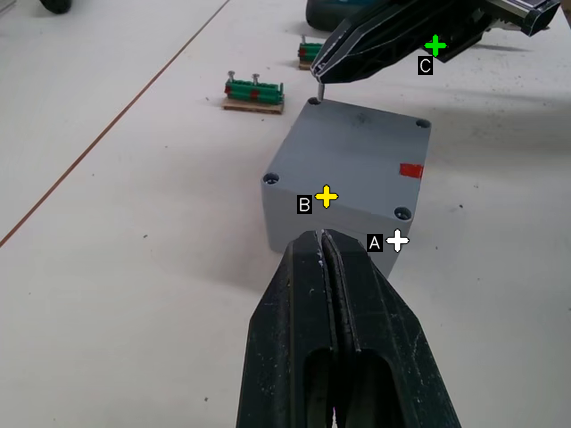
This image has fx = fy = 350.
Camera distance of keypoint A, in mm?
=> 160 mm
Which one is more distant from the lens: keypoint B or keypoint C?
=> keypoint C
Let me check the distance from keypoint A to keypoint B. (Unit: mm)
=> 38 mm
